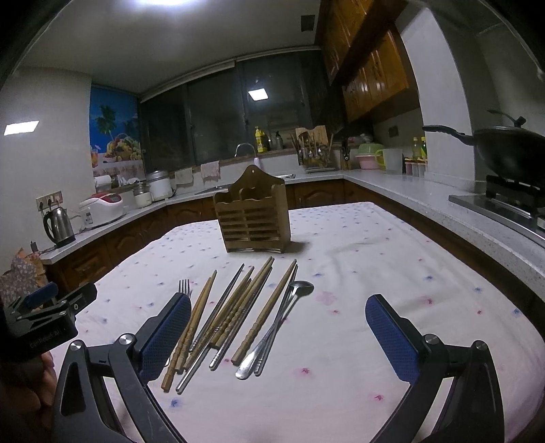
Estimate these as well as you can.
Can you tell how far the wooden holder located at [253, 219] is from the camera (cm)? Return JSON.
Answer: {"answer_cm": 42.8}
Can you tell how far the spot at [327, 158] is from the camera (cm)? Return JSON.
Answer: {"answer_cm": 168.1}
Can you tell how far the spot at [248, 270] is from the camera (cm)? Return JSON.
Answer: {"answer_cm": 38.0}
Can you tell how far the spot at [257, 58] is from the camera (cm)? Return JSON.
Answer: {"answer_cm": 171.2}
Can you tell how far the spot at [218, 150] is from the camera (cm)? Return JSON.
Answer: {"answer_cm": 209.0}
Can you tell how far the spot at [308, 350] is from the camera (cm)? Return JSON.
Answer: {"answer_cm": 18.7}
